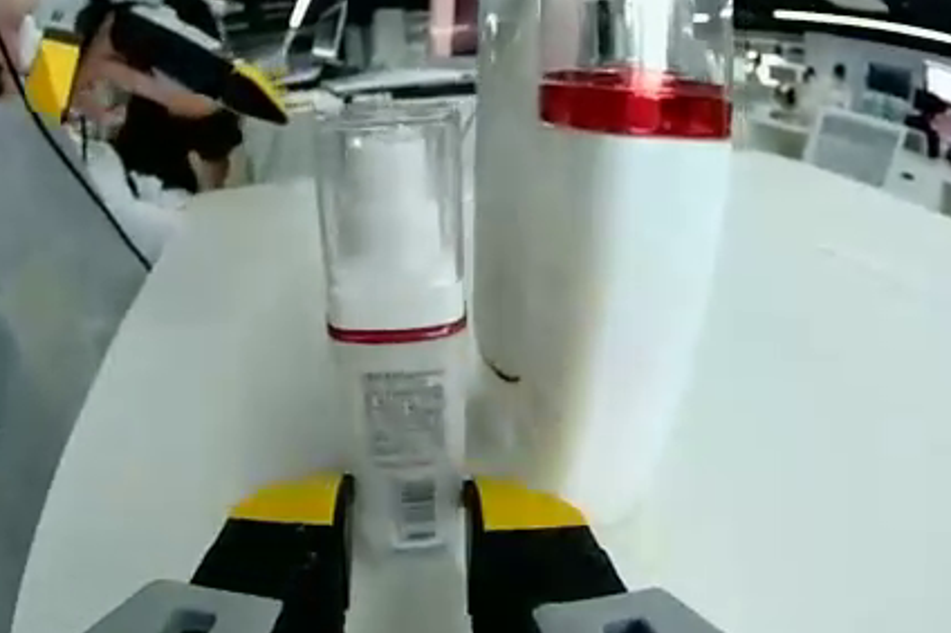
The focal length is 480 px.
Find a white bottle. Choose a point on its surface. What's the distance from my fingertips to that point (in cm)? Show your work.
Where the fingertips would meet: at (450, 452), depth ≈ 12.8 cm
White bottle: at (391, 225), depth ≈ 8.5 cm
Forward = object depth − fingertip depth = 8.5 − 12.8 = -4.3 cm
Right of the fingertips ≈ -1.5 cm
Down from the fingertips ≈ -6.1 cm
Straight-line distance = √(forward² + right² + down²) = √((-4.3)² + (-1.5)² + (-6.1)²) = 7.6 cm
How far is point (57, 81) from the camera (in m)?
0.14
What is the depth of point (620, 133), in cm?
7.8
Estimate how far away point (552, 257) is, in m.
0.10
